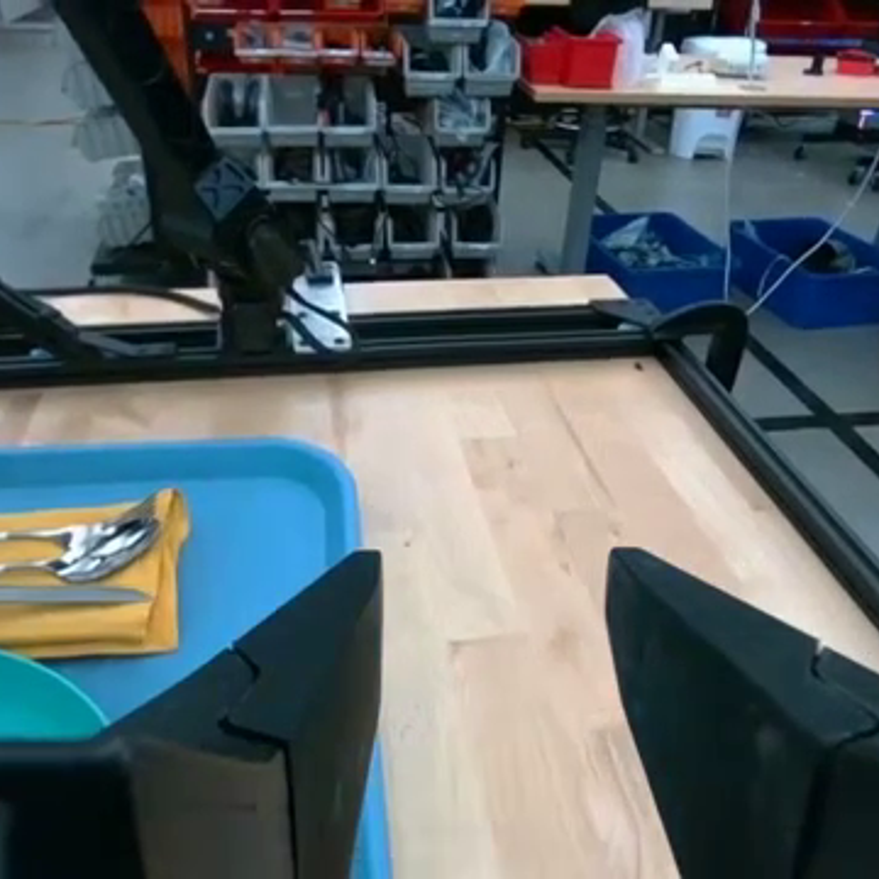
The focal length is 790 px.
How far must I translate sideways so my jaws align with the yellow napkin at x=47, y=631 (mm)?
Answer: Maybe 200 mm left.
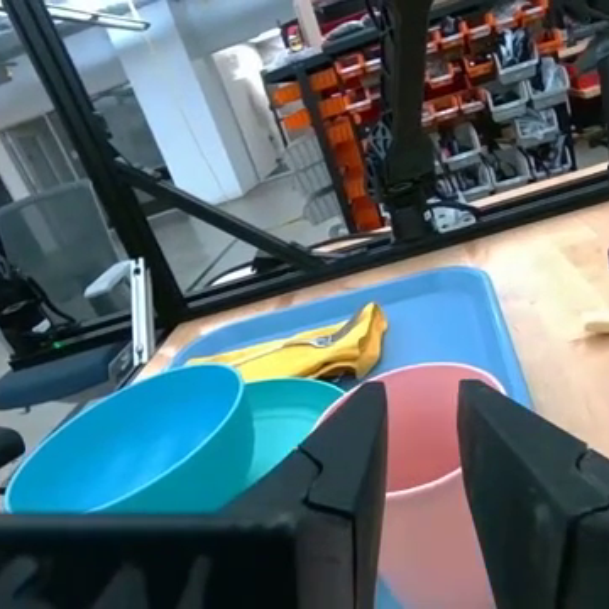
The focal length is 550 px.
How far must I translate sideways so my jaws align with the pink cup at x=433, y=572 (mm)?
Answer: Maybe 14 mm right.
